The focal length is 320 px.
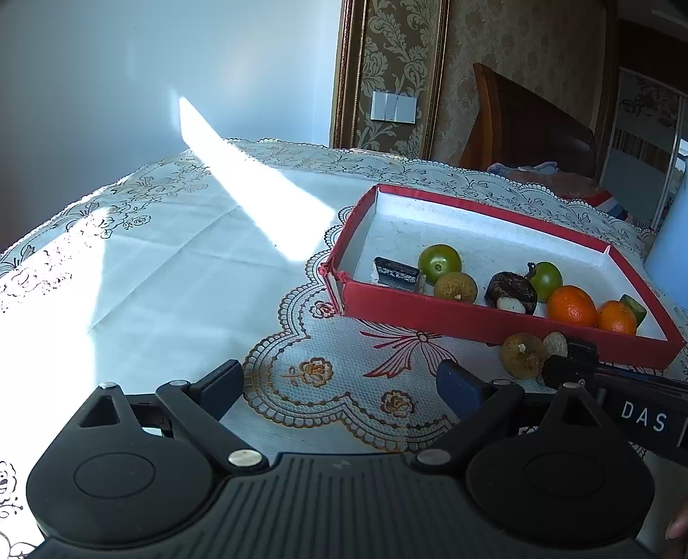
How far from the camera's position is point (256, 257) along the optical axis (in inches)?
9.92

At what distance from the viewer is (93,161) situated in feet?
1.922

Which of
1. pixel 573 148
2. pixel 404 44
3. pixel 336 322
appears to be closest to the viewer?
pixel 336 322

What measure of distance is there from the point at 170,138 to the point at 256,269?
0.673 meters

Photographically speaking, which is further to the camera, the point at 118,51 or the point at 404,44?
the point at 404,44

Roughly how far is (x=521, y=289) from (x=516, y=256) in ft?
0.358

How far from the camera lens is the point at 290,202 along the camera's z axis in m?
0.354

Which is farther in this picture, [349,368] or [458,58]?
[458,58]

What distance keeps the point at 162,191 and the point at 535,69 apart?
1774 millimetres

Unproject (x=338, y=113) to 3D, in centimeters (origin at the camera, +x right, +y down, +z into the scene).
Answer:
(-0.3, -46.4, 77.9)

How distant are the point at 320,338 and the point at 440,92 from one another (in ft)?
3.562

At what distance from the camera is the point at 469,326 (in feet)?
0.597

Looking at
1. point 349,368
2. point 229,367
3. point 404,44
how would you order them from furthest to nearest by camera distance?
1. point 404,44
2. point 349,368
3. point 229,367

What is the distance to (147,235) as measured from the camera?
269 mm

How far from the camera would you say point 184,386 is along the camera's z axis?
0.094m

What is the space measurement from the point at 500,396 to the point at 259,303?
16.1cm

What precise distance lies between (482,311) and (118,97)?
85.3 cm

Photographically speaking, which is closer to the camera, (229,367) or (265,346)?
(229,367)

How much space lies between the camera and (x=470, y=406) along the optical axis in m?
0.100

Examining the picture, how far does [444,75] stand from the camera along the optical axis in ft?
3.036

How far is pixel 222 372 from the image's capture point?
117 millimetres

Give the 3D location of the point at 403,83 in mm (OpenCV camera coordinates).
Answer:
(196, -617, 827)

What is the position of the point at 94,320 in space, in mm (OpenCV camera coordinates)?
(-166, 24, 171)
